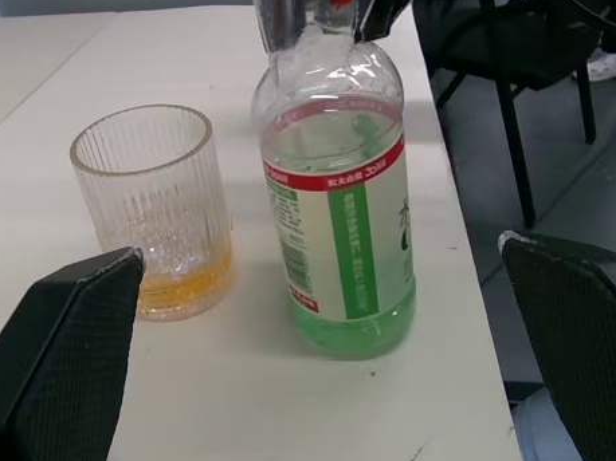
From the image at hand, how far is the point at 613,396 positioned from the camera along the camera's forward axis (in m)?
0.073

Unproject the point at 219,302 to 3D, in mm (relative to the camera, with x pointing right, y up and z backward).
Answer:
(-50, -40, -297)

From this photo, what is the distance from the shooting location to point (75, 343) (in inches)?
2.69

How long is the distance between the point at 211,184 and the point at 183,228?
0.081ft

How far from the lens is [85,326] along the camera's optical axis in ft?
0.234

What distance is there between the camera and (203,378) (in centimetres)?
25.8

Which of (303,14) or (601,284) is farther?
(303,14)

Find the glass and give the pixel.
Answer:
(150,211)

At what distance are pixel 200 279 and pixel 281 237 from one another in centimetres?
5.6

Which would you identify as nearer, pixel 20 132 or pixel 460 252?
pixel 460 252

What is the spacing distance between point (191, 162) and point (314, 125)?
0.068 meters

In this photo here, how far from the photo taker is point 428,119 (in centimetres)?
42.6

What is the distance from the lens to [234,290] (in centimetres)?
30.4

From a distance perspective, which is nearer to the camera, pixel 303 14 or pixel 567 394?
pixel 567 394

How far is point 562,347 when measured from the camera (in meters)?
0.084

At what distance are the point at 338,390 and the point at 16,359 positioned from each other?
20.3cm

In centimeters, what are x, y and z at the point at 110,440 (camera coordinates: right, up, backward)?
(-3.0, -3.2, -8.0)

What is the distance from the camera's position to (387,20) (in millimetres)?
233
